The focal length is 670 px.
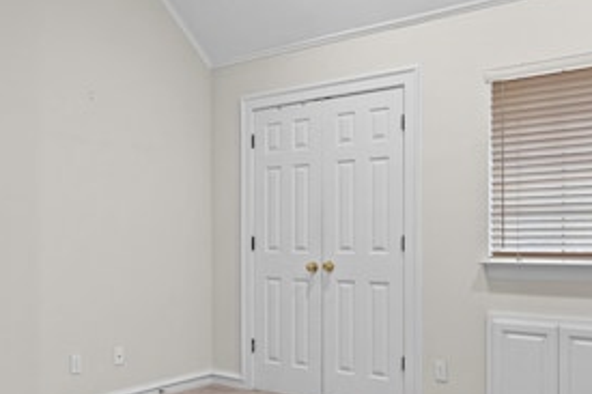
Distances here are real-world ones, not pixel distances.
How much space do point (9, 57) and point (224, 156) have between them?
1668mm

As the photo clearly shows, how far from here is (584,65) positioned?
3.43 m

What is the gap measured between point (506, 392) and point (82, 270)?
2.62 metres

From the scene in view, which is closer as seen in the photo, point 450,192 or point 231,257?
point 450,192

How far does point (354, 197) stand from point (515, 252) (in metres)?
1.12

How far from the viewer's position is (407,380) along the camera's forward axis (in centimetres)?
402

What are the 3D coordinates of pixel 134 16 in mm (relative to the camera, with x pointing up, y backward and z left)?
(1203, -4608, 1075)

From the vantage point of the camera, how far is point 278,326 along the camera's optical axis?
15.4 ft

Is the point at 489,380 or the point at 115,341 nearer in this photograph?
the point at 489,380

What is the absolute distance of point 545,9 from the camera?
141 inches

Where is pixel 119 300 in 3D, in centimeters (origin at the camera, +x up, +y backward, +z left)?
(-68, -439, 114)

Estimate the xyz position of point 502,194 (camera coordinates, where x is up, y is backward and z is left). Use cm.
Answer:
(1, -372, -116)

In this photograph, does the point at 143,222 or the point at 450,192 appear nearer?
the point at 450,192

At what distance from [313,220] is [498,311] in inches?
55.2

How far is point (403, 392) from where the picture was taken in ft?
13.2

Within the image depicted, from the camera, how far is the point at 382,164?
421 cm

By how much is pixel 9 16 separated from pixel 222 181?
1.83 meters

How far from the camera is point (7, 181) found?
151 inches

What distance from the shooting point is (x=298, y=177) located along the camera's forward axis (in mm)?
4628

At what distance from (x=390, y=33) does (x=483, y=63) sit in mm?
666

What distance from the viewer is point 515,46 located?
3.69m
